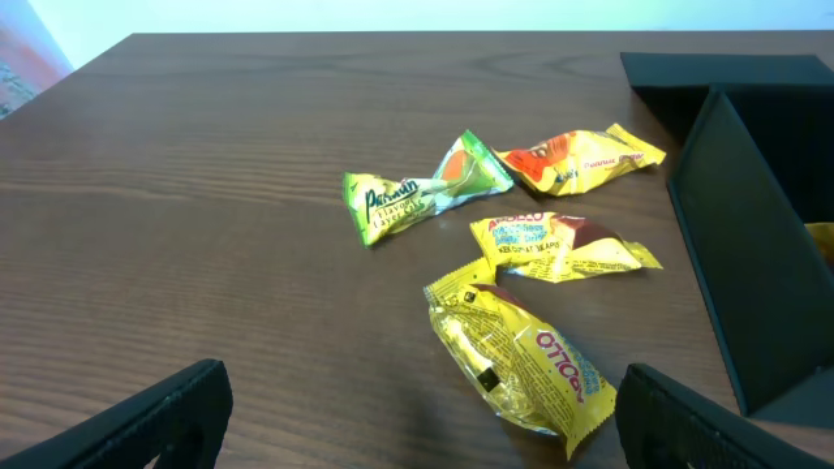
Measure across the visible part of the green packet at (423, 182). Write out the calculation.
Real span ≈ 11.3 cm
Endpoints: (351, 212), (491, 156)
Apparent span = √((491 − 351)² + (212 − 156)²) = 151 px
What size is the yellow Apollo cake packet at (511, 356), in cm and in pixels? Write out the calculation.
Real span ≈ 10.5 cm
Endpoints: (435, 281), (589, 433)
Apparent span = √((589 − 435)² + (433 − 281)²) = 216 px
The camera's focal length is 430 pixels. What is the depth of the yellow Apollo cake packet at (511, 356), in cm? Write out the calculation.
Depth = focal length × real span ÷ apparent span = 430 × 10.5 ÷ 216 = 20.9 cm
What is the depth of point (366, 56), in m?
0.521
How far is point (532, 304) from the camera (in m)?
0.262
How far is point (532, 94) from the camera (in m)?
0.435
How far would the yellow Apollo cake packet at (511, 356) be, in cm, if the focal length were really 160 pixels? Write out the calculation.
Depth = focal length × real span ÷ apparent span = 160 × 10.5 ÷ 216 = 7.8 cm
